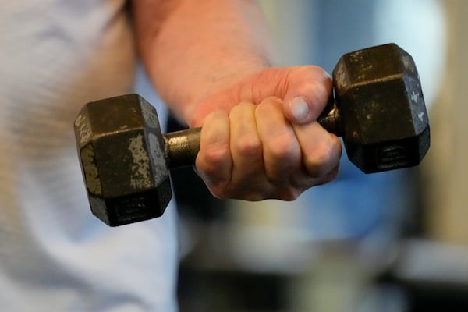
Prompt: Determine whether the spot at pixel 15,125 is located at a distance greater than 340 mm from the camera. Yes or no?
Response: yes

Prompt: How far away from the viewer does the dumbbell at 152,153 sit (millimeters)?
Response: 679 mm

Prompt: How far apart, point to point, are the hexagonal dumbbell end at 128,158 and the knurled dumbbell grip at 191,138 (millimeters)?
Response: 52 mm

